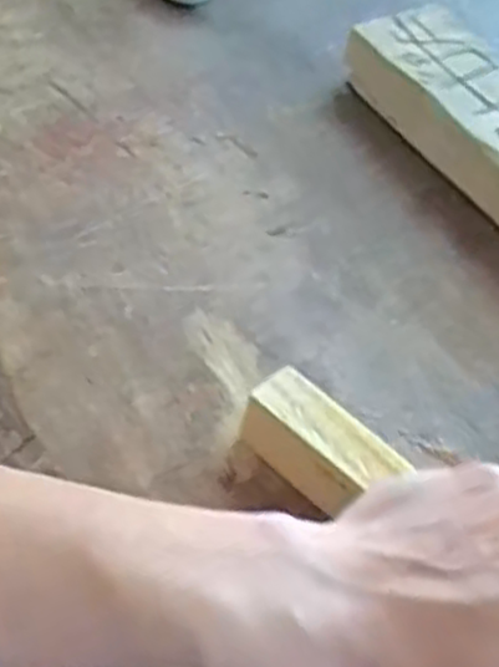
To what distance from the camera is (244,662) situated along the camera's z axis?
0.292m

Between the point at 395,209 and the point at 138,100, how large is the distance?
0.163 meters

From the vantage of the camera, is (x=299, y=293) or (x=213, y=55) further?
(x=213, y=55)

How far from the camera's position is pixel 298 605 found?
11.66 inches

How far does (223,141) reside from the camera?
503mm

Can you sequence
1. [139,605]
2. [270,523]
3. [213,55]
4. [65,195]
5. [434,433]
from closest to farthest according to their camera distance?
1. [139,605]
2. [270,523]
3. [434,433]
4. [65,195]
5. [213,55]

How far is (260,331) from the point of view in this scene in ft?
1.419

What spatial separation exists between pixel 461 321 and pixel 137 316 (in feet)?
0.533

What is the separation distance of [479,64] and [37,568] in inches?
15.50

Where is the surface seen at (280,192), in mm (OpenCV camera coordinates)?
(17, -78, 488)

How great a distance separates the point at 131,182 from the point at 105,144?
32 millimetres

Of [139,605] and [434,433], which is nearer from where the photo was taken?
[139,605]

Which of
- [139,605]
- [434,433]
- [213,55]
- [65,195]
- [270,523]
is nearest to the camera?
[139,605]

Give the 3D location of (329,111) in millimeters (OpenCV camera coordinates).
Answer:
(48, -134, 530)

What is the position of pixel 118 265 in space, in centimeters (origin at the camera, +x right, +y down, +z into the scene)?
(-6.5, -3.4, 43.9)

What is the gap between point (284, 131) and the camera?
0.515m

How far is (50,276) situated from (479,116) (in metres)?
0.252

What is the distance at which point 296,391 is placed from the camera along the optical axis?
0.372 metres

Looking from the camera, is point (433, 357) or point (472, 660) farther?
point (433, 357)

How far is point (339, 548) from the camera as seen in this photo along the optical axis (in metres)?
0.317

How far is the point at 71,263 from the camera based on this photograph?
1.424ft

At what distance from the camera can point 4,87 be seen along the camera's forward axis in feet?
1.656

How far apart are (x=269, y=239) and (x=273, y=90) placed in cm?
11.8
